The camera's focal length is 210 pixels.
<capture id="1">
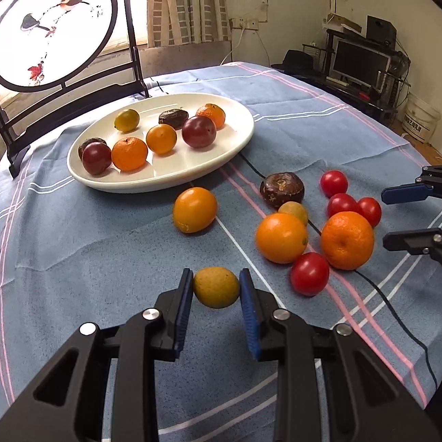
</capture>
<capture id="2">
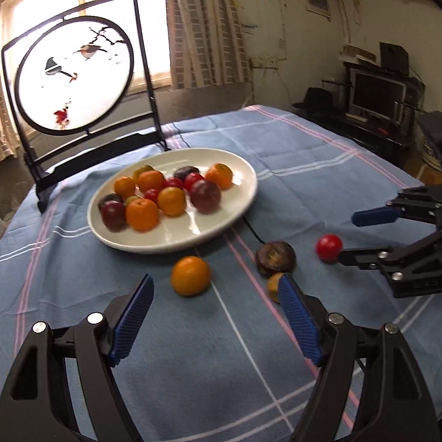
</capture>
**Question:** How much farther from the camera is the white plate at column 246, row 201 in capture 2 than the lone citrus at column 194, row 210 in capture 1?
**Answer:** 0.091 meters

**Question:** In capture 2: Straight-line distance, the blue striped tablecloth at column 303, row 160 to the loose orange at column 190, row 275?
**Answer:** about 0.331 meters

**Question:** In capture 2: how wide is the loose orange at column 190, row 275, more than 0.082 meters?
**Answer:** no

